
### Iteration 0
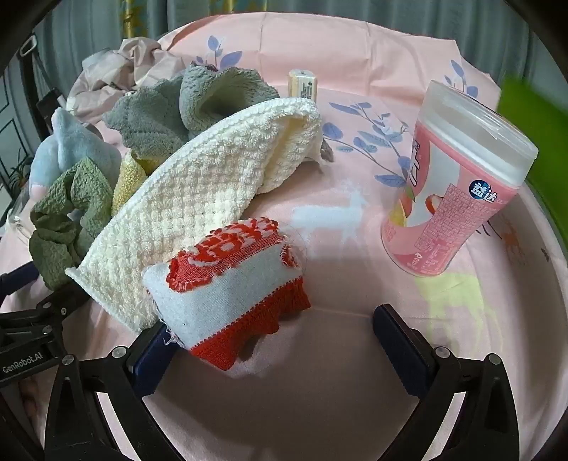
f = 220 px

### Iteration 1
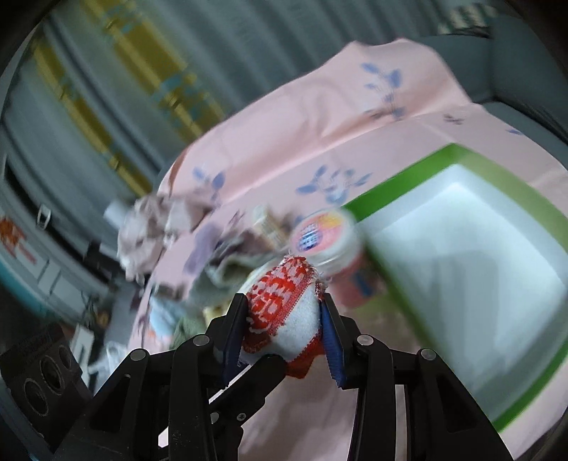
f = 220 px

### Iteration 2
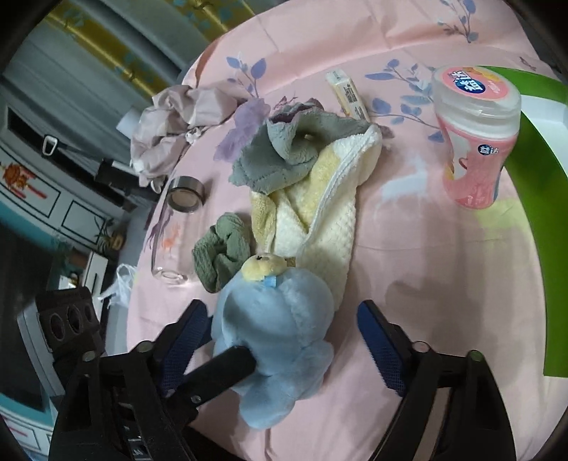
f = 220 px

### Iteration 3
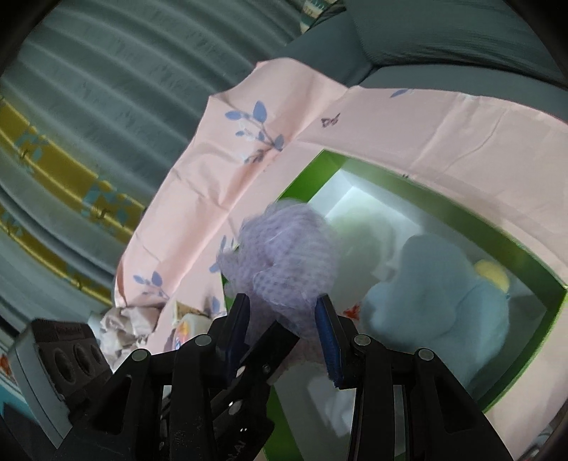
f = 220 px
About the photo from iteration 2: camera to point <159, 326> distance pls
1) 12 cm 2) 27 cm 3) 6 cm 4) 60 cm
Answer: 2
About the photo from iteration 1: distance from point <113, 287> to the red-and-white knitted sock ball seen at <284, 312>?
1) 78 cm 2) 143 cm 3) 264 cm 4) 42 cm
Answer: 3
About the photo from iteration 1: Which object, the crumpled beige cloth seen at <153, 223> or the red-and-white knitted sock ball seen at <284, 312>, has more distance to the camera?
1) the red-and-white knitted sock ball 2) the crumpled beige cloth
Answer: 2
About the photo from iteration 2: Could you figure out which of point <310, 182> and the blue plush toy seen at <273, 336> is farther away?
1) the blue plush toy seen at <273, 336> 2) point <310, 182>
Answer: 2
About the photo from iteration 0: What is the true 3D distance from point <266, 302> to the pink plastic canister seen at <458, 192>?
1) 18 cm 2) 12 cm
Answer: 2
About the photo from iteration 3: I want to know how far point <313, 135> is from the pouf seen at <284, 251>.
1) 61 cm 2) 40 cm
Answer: 2
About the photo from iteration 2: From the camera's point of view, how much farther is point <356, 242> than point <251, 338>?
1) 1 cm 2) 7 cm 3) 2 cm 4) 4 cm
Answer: 2
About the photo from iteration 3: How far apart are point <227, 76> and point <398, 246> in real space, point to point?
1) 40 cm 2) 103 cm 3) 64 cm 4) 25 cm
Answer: 2
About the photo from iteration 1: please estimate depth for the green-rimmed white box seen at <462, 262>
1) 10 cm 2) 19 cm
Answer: 2
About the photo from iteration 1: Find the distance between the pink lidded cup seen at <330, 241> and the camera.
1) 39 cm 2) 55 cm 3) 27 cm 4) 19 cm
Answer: 4
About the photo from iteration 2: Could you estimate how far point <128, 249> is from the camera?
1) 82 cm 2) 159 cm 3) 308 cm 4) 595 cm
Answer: 2
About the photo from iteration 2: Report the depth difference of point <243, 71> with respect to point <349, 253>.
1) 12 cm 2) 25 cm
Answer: 2
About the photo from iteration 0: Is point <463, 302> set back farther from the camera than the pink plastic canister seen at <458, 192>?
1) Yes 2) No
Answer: 1
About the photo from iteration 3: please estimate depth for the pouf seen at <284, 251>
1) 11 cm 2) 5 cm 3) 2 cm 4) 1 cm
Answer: 1
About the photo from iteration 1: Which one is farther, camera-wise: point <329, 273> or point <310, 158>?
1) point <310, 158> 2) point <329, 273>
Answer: 1
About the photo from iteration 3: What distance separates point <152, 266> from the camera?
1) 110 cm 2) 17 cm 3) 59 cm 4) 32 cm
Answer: 3
